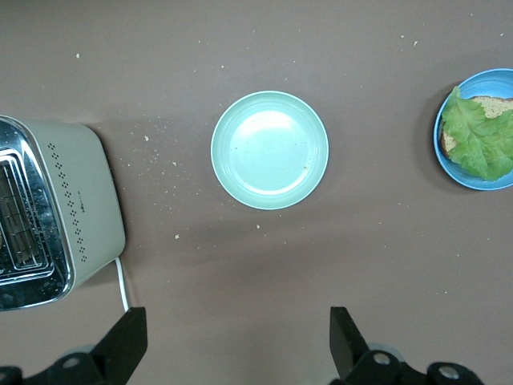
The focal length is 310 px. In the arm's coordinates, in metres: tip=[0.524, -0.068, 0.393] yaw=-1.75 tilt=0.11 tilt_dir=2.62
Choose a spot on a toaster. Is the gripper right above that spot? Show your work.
Toaster: at (61, 222)
Where the gripper would land: (261, 188)
Offset right in the image ≈ -0.252 m
Offset up in the image ≈ -0.011 m
Image right, in the arm's axes = (cos(yaw), sin(yaw)) = (cos(-1.75), sin(-1.75)) = (-0.178, -0.984)
Image up, in the arm's axes = (-sin(yaw), cos(yaw)) = (0.984, -0.178)
Move = offset right * image right + offset up * image up = -0.252 * (-0.178, -0.984) + (-0.011) * (0.984, -0.178) = (0.034, 0.250) m
New position = tip + move = (0.524, -0.068) + (0.034, 0.250) = (0.558, 0.182) m
Distance to move = sqrt(0.034^2 + 0.250^2) = 0.252 m
Lined up (within 0.02 m)? 0.252 >= 0.02, so no
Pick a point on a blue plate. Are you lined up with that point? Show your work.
Blue plate: at (269, 139)
Where the gripper would land: (261, 188)
Offset right in the image ≈ 0.016 m
Offset up in the image ≈ 0.084 m
Image right, in the arm's axes = (cos(yaw), sin(yaw)) = (cos(-1.75), sin(-1.75)) = (-0.178, -0.984)
Image up, in the arm's axes = (-sin(yaw), cos(yaw)) = (0.984, -0.178)
Move = offset right * image right + offset up * image up = 0.016 * (-0.178, -0.984) + 0.084 * (0.984, -0.178) = (0.080, -0.031) m
New position = tip + move = (0.524, -0.068) + (0.080, -0.031) = (0.604, -0.099) m
Distance to move = sqrt(0.080^2 + (-0.031)^2) = 0.086 m
Lined up (within 0.02 m)? 0.086 >= 0.02, so no
